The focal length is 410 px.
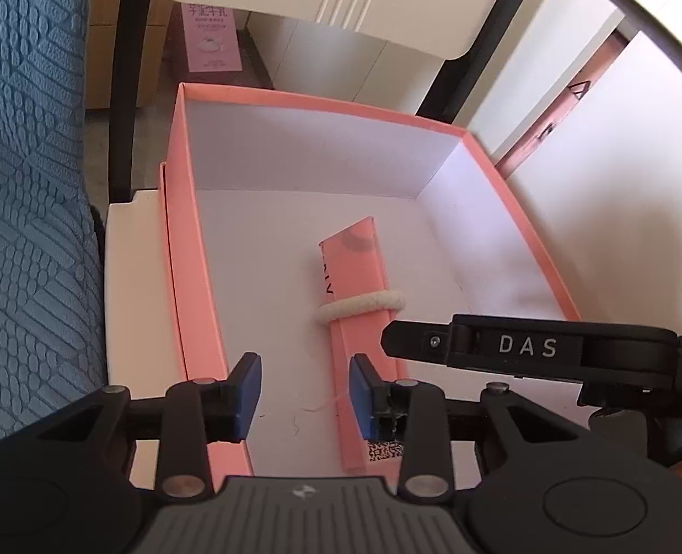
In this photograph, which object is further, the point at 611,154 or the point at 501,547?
the point at 611,154

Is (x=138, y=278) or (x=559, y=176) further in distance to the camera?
(x=559, y=176)

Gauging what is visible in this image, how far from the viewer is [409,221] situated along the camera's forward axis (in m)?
0.476

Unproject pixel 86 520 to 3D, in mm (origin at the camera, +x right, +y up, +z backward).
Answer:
(-37, -37, -44)

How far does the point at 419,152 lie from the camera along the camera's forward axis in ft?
1.447

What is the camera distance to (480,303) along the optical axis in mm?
443

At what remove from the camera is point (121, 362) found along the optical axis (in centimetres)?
28.3

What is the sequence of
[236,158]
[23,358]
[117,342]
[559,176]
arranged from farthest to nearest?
[559,176]
[236,158]
[117,342]
[23,358]

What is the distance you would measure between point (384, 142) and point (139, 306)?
0.286 meters

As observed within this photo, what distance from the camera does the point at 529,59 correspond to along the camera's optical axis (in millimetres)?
392

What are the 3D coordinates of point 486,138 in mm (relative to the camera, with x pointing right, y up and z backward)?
(180, 167, -464)

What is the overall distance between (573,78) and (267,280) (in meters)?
0.403

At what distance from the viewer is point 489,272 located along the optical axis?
433 millimetres

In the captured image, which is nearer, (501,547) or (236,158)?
(501,547)

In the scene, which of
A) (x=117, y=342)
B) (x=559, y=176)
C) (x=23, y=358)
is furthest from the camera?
(x=559, y=176)

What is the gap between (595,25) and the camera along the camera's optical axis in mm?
312

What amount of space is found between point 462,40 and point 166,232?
0.347 m

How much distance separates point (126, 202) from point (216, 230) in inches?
4.26

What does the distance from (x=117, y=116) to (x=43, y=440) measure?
30.6 cm

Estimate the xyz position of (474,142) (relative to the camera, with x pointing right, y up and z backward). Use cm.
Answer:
(15.3, 15.1, -43.4)

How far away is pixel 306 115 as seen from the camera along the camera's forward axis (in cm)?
34.6

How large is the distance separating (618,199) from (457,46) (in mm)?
236

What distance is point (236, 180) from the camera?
0.372m
